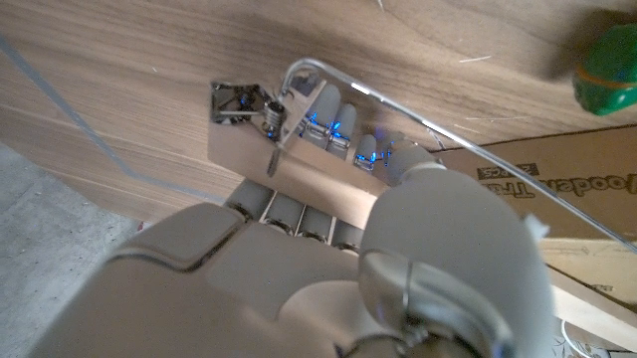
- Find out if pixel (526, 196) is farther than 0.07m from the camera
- yes
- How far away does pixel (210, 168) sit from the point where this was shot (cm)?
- 27.3cm
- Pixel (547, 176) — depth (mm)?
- 132mm
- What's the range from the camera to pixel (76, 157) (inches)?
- 13.2in
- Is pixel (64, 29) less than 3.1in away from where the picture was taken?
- no
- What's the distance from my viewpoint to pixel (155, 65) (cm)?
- 16.7cm
